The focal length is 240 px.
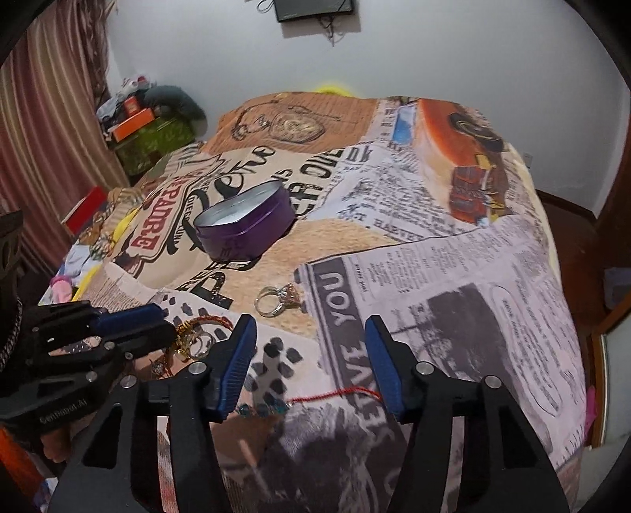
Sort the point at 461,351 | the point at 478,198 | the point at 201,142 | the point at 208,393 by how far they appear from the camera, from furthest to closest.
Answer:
the point at 201,142 → the point at 478,198 → the point at 461,351 → the point at 208,393

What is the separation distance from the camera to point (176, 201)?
318 millimetres

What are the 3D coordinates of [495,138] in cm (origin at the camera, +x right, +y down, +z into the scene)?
(43.4, -28.3, 38.4)

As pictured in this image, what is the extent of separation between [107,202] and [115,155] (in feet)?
2.699

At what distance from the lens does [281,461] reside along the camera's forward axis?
8.9 cm

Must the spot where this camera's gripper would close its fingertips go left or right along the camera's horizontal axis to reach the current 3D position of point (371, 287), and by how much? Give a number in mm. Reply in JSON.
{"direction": "right", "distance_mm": 45}

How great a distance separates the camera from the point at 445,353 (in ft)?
0.458

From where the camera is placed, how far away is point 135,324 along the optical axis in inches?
5.19

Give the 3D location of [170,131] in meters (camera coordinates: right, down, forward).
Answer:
(-0.924, -0.871, 1.282)

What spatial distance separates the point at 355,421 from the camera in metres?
0.107

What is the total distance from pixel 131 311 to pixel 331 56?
138.3 cm

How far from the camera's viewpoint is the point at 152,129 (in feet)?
3.773

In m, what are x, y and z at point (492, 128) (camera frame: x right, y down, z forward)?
(0.471, -0.337, 0.417)

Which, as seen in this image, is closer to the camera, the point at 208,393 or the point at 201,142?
the point at 208,393

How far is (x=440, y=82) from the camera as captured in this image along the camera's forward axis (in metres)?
0.856

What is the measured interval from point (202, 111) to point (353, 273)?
5.757 feet

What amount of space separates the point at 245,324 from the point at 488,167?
0.499 meters

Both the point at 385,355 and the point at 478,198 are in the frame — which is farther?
the point at 478,198

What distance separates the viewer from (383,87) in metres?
1.000

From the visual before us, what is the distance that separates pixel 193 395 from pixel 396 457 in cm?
10.1

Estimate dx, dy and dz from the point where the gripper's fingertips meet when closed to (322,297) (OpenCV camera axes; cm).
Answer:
(0.9, -1.2, 3.6)

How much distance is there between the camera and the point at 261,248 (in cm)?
19.6

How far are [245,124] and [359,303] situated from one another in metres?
0.535

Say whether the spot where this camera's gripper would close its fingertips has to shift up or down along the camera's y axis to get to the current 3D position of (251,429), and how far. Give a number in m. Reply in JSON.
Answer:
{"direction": "down", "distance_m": 0.052}

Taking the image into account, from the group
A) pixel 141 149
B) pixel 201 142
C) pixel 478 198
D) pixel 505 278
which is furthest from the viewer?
pixel 141 149

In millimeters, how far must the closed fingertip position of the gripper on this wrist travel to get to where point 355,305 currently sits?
45

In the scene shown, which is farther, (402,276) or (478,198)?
(478,198)
